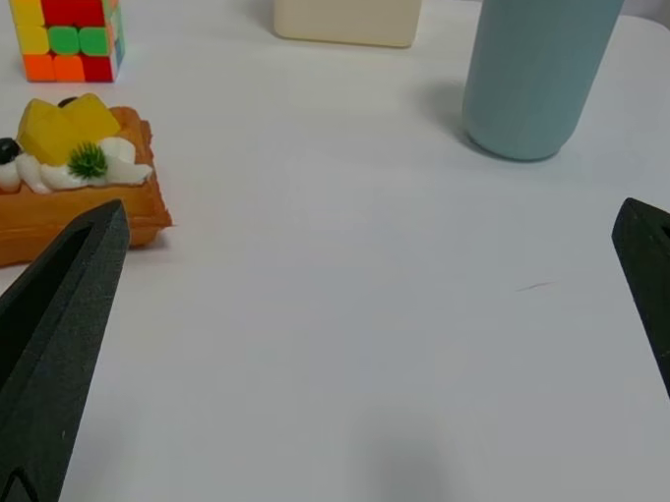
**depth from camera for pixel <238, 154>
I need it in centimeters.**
35.8 centimeters

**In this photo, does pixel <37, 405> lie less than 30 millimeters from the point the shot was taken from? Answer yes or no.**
No

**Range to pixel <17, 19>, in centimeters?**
38.1 centimeters

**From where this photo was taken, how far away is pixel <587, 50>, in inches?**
13.0 inches

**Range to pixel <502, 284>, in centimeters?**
29.0 centimeters

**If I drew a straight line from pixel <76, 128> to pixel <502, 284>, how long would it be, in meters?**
0.197 meters

